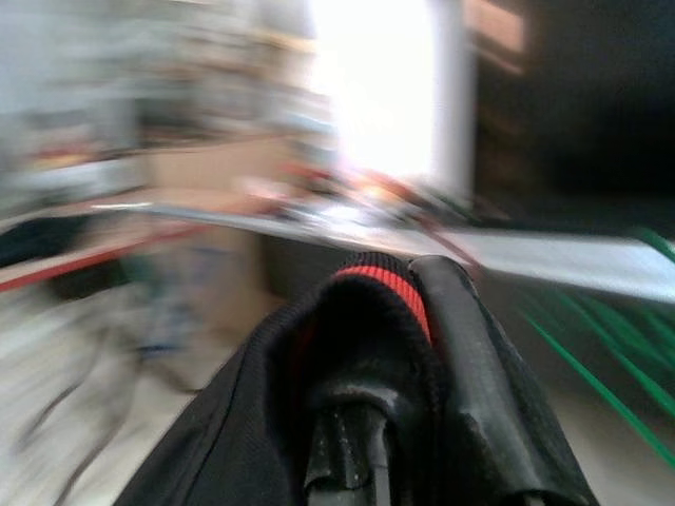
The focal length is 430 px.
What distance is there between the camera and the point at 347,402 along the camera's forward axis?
0.211ft

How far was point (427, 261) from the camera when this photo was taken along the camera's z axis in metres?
0.087

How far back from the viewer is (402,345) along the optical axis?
0.220 ft

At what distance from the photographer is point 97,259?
915 mm

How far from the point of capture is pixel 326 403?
6.5 centimetres

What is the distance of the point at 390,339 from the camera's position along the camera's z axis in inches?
2.66

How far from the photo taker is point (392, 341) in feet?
0.221
